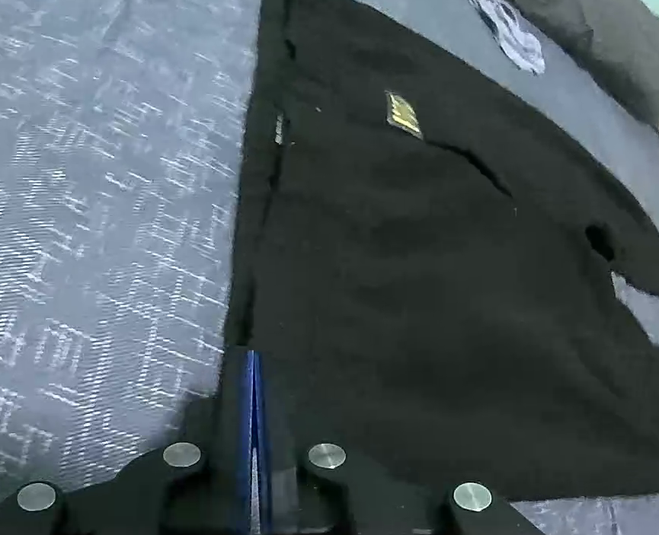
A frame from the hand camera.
**Can you tell if pixel [103, 340] is closer to the camera than pixel [342, 485]? Write 1 for yes and 0 for no.**
0

**Quick one: depth of pixel [56, 386]?**
I'd estimate 12.4 cm.

**I need to know which of pixel [196, 33] and pixel [292, 320] is farther from the camera.**
Pixel [196, 33] is further away.

